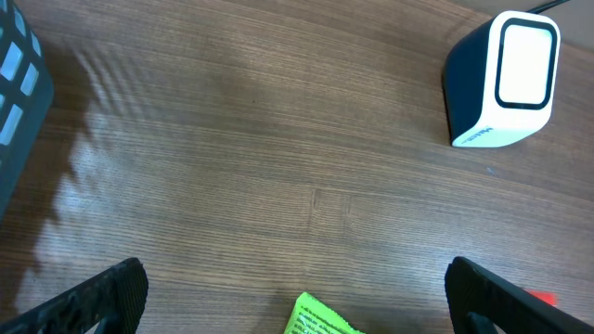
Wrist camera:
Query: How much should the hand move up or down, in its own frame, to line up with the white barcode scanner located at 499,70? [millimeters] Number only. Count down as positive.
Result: -30
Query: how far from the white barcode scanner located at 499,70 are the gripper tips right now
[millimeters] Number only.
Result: 305
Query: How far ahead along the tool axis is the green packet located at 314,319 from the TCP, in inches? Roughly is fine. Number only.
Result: 4
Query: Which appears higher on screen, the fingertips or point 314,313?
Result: the fingertips
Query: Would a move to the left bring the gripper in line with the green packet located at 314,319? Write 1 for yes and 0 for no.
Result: 0
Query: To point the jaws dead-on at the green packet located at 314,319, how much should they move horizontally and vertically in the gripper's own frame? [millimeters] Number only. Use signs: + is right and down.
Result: (14, 153)
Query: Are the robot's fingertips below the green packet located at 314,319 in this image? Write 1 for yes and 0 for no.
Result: 0
